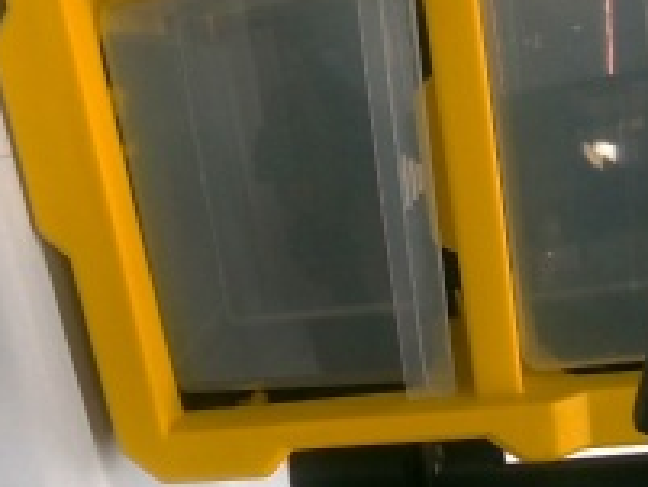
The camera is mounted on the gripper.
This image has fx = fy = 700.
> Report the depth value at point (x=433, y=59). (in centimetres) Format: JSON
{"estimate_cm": 16.7}
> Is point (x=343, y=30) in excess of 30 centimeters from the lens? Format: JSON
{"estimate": false}
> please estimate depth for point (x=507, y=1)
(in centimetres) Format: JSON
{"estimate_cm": 16.9}
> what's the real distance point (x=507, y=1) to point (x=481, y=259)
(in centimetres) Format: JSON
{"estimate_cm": 6.0}
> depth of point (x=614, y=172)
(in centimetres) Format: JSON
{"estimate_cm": 17.6}
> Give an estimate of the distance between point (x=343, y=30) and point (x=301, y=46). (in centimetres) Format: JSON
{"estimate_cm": 1.1}
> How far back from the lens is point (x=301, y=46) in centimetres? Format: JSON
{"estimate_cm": 17.5}
